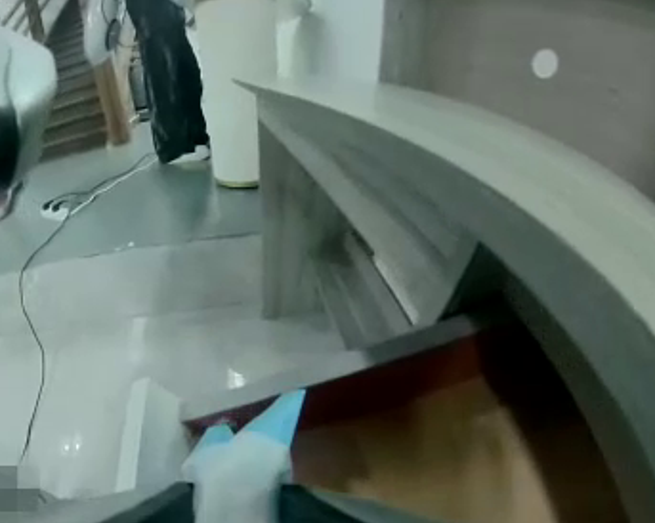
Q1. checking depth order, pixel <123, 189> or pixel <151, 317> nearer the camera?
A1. Pixel <151, 317>.

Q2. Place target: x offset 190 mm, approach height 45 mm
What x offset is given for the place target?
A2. The x offset for the place target is 190 mm.

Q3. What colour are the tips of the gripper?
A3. Light blue

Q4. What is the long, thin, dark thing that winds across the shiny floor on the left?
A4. A cable

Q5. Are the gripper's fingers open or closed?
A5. Slightly open

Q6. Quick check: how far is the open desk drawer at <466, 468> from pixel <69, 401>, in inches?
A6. 41.7in.

